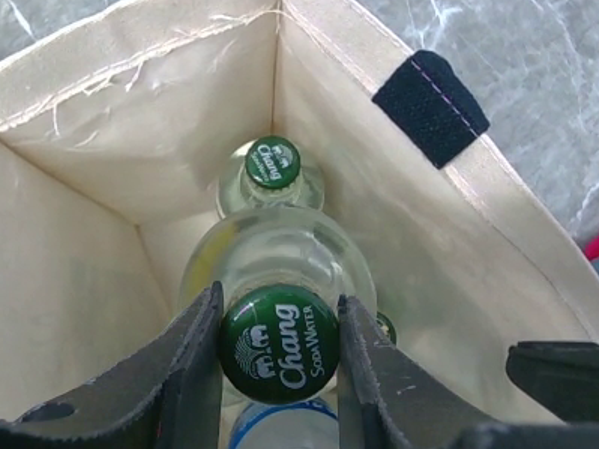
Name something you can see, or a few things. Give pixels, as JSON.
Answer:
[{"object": "clear Chang soda water bottle", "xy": [281, 343]}]

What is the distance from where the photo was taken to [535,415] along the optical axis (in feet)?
0.862

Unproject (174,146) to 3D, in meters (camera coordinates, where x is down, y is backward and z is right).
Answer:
(-0.039, -0.293, -0.062)

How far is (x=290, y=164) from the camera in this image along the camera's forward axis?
0.287 meters

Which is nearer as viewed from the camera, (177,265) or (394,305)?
(394,305)

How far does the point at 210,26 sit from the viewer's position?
225mm

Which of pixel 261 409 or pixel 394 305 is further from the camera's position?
pixel 394 305

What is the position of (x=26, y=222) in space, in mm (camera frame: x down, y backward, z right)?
(-1, -247, -114)

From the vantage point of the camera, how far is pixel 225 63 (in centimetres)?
24.8

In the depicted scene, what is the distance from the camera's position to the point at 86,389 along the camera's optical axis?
3.38 inches

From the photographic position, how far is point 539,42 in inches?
19.62

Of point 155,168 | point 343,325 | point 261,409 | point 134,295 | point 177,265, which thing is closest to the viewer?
point 343,325

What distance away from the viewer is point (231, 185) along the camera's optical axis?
318 mm

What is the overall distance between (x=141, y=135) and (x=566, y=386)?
0.211 meters

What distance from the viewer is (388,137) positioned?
0.236m

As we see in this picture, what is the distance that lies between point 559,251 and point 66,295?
213mm

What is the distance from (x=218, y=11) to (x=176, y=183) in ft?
0.483

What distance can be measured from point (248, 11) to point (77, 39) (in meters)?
0.063
